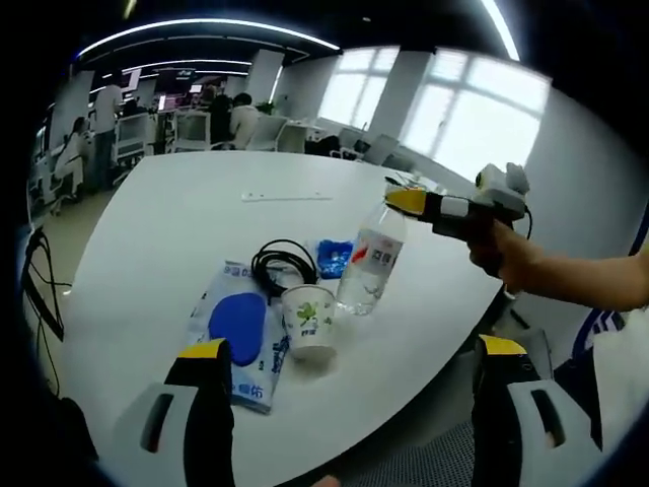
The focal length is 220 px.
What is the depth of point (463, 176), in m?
2.204
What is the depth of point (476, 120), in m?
1.879
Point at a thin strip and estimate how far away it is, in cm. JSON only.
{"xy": [286, 196], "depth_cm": 61.7}
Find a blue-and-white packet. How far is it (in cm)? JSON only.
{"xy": [240, 332], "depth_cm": 23.5}
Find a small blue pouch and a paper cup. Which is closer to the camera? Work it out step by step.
Small blue pouch: at (333, 257), depth ≈ 42.1 cm
Paper cup: at (308, 320), depth ≈ 23.7 cm
Depths: 23.7 < 42.1
Closer: paper cup
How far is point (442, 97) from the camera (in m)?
2.079
